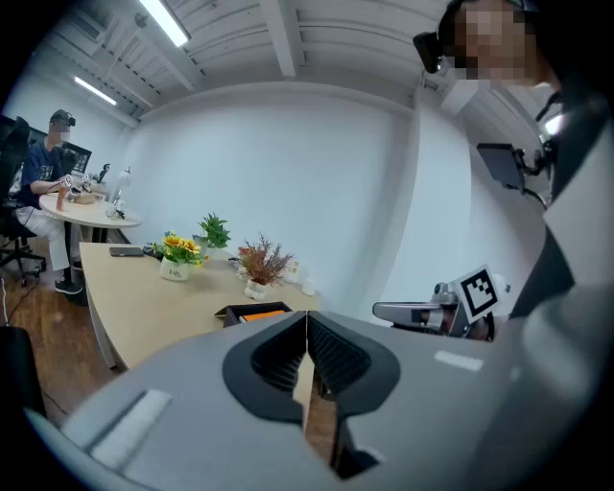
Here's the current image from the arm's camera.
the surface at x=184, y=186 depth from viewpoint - 128.0 cm
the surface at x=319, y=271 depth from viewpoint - 110.0 cm
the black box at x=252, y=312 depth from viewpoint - 39.6 cm
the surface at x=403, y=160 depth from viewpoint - 109.4 cm
